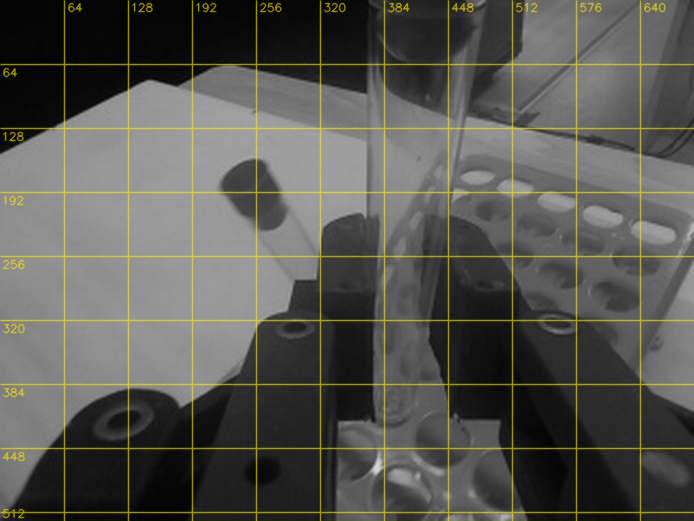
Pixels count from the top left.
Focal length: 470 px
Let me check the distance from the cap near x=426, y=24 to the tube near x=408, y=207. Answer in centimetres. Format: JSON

{"result_cm": 2.5}

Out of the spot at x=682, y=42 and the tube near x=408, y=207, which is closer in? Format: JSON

{"result": "tube near x=408, y=207"}

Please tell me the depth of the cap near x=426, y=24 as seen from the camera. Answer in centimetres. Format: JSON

{"result_cm": 5.2}

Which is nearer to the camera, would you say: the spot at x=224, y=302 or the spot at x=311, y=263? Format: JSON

{"result": "spot at x=311, y=263"}

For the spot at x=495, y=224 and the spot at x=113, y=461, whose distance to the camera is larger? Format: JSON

{"result": "spot at x=495, y=224"}

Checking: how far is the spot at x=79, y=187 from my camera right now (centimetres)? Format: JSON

{"result_cm": 41.7}

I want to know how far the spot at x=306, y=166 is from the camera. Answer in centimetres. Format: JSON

{"result_cm": 38.1}

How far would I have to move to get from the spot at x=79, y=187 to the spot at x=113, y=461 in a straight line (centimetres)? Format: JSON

{"result_cm": 42.6}

